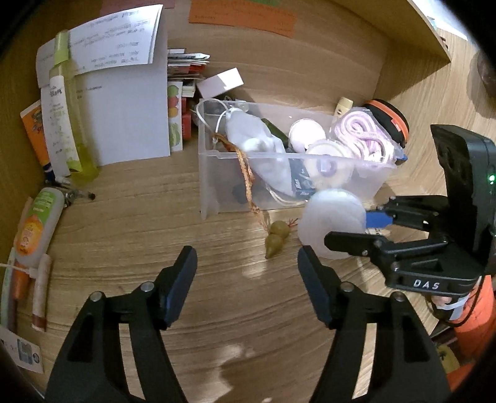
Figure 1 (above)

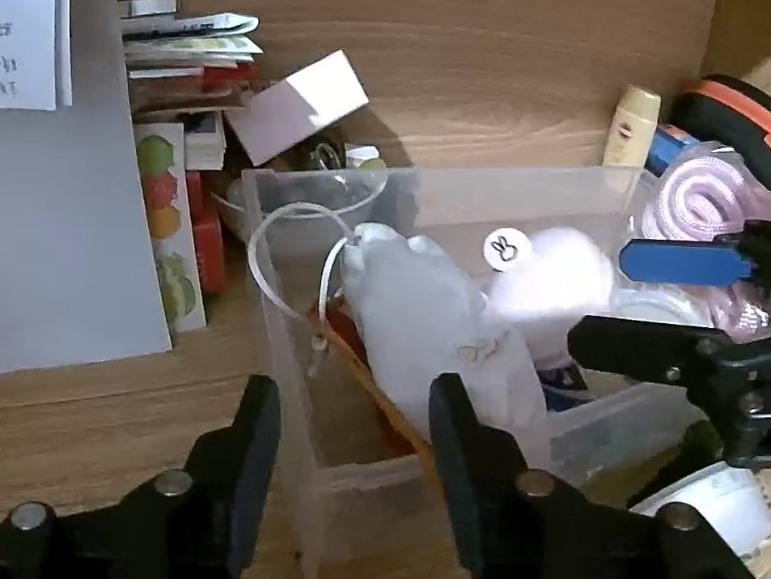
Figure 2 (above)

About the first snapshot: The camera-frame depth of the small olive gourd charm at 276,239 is 0.170m.
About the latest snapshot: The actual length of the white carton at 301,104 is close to 0.071m.
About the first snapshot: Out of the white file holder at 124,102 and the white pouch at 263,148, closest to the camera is the white pouch.
